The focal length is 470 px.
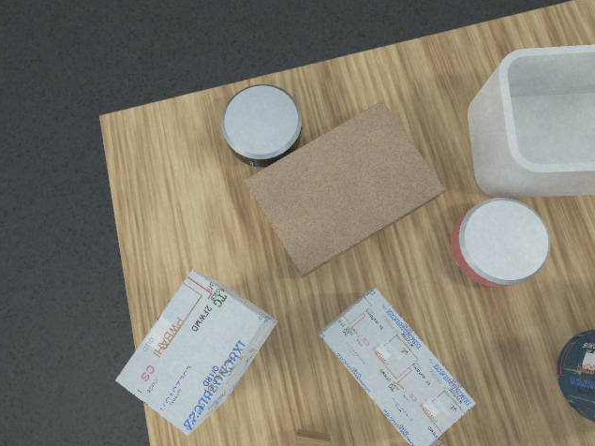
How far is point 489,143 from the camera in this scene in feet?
1.527

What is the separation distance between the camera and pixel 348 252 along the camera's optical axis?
491 millimetres

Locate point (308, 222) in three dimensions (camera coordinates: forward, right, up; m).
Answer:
(0.469, 0.011, 0.000)

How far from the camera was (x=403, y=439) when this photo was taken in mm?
452

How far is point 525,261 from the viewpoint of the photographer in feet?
1.483

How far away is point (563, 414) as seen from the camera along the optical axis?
456 millimetres

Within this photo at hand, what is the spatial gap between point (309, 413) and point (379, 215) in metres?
0.206

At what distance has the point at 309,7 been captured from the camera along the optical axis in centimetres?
152.6

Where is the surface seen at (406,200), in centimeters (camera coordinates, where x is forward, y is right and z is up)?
(47.2, 10.8, 2.2)

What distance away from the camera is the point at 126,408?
127.0cm

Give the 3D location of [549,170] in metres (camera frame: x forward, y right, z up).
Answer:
(0.419, 0.218, 0.046)

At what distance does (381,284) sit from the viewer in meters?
0.484

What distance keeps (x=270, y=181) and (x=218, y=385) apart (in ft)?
0.751

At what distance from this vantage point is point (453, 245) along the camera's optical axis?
1.574 feet
